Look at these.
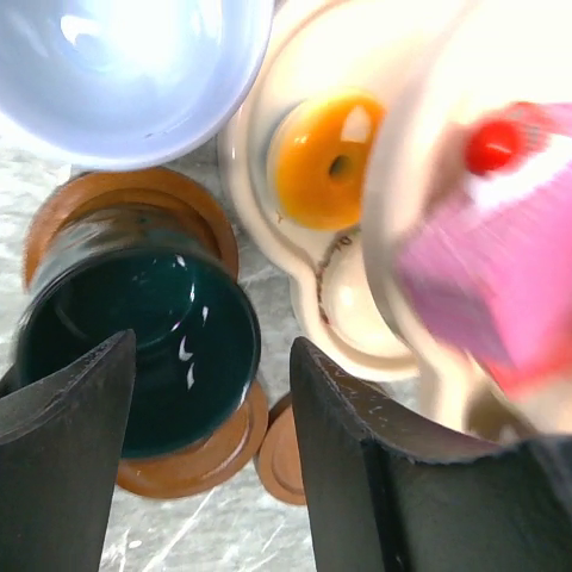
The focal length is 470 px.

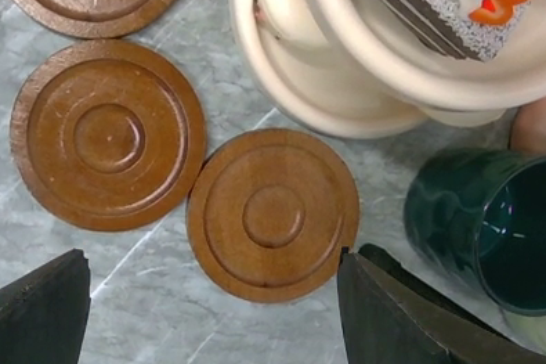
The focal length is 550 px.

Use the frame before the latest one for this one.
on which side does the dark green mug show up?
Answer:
Left
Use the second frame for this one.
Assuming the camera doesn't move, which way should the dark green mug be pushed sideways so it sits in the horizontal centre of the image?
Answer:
Left
